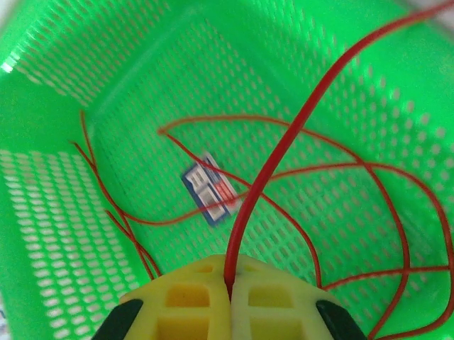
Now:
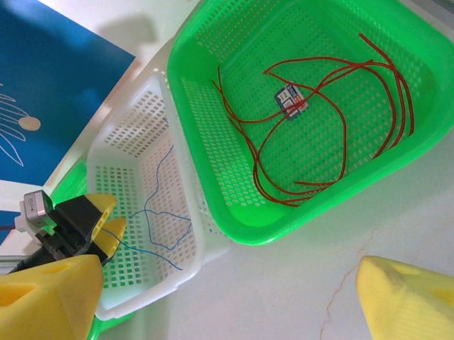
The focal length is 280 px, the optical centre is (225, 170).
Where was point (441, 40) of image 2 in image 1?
out of view
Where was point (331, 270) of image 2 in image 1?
out of view
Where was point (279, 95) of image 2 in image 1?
[189, 177]
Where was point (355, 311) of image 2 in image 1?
out of view
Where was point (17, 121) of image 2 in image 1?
out of view
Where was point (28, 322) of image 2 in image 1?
on the gripper
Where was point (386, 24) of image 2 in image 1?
[431, 109]
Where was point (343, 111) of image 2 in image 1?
[306, 221]
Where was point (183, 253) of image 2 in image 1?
out of view
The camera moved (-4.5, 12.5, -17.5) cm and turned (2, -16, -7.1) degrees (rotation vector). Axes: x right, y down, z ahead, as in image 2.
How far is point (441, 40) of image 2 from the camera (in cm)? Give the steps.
Same point in image 1: out of view, so can't triangulate
Depth ≈ 21.1 cm
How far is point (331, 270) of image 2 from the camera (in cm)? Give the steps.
Same point in image 1: out of view, so can't triangulate
Depth ≈ 31.8 cm
